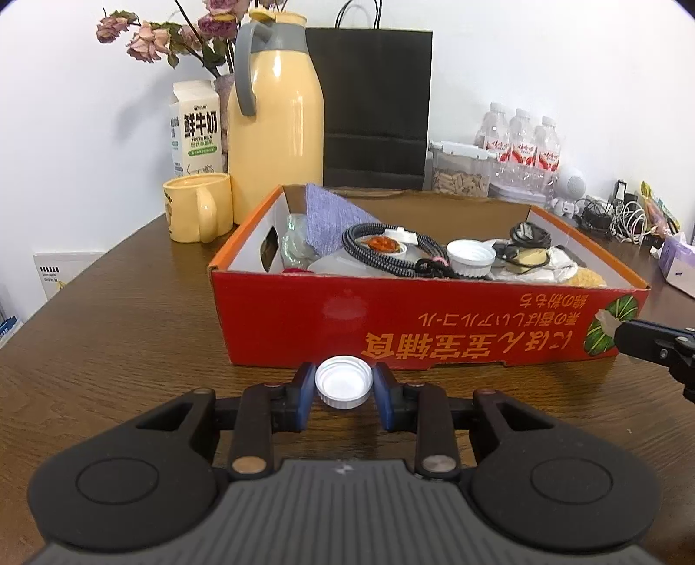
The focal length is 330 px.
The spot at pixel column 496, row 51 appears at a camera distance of 19.1 in.
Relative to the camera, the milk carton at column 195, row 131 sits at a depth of 17.3 in.
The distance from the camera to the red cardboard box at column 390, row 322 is 7.2 in.
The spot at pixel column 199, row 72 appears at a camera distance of 20.9 in.
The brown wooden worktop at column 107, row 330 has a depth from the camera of 8.9 in.
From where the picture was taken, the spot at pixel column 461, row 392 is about 7.6 in away.
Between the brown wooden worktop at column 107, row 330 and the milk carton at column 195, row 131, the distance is 14.2 in.
